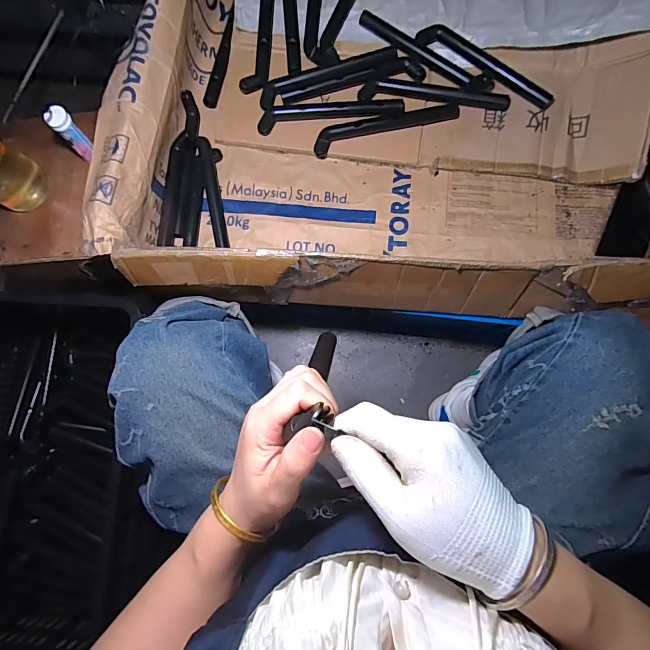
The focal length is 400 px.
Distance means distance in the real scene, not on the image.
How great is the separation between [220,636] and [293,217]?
22.76 inches

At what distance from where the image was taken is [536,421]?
1.390 feet

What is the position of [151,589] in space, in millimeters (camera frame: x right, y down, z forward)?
(-137, 208, 309)

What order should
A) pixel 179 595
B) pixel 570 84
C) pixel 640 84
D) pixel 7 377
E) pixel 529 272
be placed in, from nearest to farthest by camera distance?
pixel 179 595, pixel 529 272, pixel 640 84, pixel 570 84, pixel 7 377

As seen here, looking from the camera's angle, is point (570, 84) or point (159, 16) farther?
point (570, 84)

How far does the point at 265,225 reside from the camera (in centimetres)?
67.6

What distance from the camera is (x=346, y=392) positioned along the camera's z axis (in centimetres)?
86.7

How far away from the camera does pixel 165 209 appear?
0.651m

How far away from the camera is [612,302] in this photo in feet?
1.841

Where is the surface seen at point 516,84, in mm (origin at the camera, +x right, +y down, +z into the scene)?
(313, -391, 662)

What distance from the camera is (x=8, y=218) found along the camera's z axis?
0.678m

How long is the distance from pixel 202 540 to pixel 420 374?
0.639 metres

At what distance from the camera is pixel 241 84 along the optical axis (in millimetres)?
687

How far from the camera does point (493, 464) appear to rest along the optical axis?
463 mm

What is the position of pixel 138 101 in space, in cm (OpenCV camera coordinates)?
(-26.7, -31.9, 57.6)

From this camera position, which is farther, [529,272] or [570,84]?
[570,84]

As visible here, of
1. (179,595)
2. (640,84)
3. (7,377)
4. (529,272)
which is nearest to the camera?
(179,595)

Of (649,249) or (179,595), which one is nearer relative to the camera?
(179,595)

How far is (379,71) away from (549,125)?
0.291m

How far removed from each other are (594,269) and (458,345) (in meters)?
0.377

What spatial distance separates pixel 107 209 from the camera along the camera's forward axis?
0.546m

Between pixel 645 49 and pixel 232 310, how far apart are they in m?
0.718

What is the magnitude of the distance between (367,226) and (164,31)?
1.345 feet
